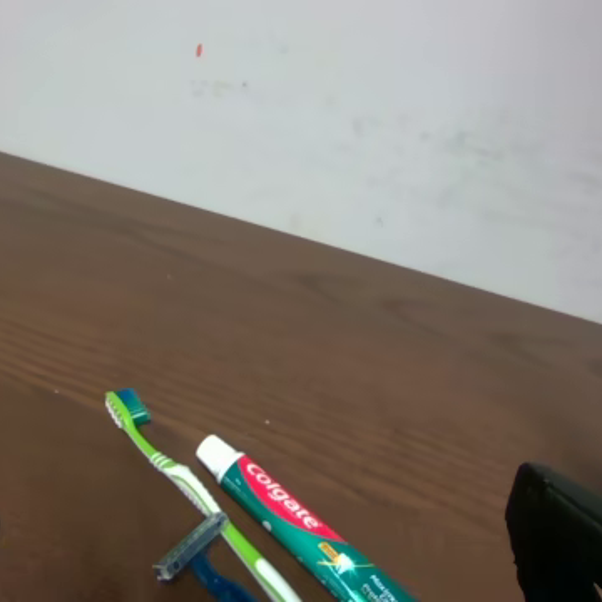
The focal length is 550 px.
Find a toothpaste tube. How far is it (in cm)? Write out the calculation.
Position in the image: (352, 577)
Endpoints: (286, 547), (313, 515)
Span in pixels = √((313 − 286)² + (547 − 515)²) = 42 px
Actual span ≈ 2.1 cm
Distance from the camera = focal length × actual span ÷ span in pixels = 550 × 2.1 ÷ 42 = 27.5 cm
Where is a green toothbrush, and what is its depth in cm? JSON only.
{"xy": [127, 410], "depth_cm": 32.7}
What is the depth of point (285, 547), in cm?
27.5
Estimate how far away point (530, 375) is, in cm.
47.6
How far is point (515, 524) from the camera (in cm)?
9.3
